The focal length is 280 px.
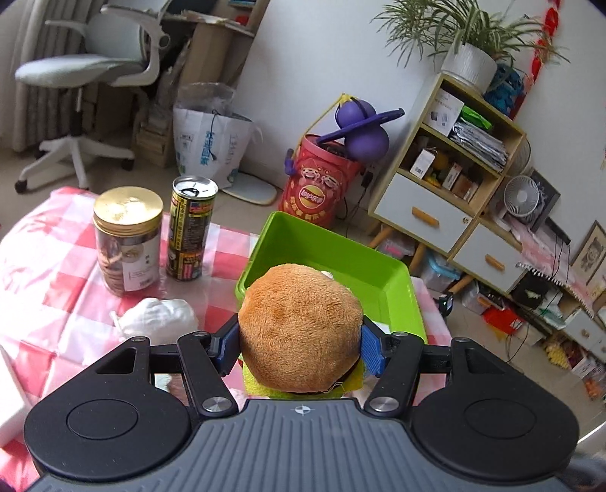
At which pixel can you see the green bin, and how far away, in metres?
(261,246), 0.369 metres

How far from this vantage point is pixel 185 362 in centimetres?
7.9

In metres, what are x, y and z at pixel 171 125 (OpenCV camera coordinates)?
(-0.567, -0.566, 1.039)

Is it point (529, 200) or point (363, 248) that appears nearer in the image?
point (363, 248)

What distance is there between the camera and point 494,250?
0.97 meters

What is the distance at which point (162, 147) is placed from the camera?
1.09 meters

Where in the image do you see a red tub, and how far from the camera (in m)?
(318, 186), 1.060 m

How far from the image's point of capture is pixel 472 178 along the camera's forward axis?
3.249 ft

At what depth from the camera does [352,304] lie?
127 millimetres

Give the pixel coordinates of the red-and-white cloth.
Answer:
[57,303]

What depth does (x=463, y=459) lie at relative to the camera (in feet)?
0.12

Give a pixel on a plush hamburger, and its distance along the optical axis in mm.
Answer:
(299,326), 114 mm

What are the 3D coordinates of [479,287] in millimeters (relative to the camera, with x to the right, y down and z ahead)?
(807, 144, 1108)

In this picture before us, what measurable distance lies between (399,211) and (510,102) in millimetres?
713

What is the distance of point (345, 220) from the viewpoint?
1298mm

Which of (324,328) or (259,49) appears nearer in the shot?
(324,328)

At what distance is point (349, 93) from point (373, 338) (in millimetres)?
1183

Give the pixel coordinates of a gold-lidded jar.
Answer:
(127,242)

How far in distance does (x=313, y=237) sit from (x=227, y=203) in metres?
0.76

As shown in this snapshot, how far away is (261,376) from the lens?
11.5 centimetres

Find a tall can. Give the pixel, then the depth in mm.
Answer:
(191,227), 300 mm

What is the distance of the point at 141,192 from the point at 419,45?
1078mm

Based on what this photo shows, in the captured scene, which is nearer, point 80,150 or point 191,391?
point 191,391
